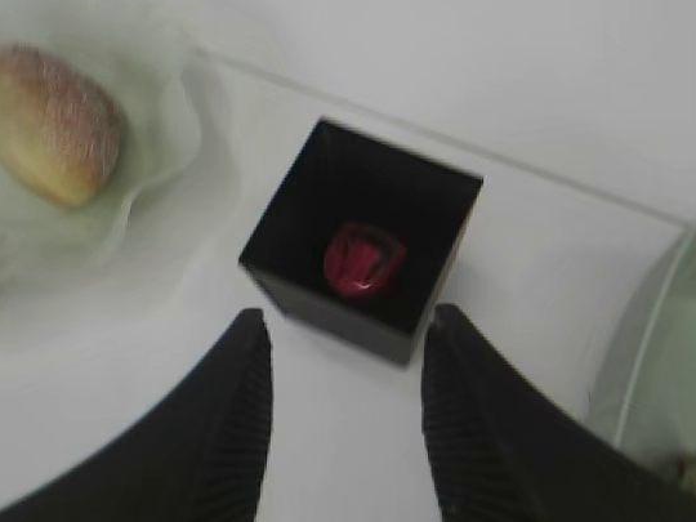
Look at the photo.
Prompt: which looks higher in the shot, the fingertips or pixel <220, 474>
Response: the fingertips

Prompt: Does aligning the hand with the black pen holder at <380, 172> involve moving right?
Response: yes

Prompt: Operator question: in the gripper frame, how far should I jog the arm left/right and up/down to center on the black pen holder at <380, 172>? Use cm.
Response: right by 1.9 cm, down by 3.2 cm

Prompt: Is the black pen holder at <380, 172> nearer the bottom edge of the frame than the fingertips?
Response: no

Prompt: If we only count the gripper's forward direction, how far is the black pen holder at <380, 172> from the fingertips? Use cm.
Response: 15.5 cm

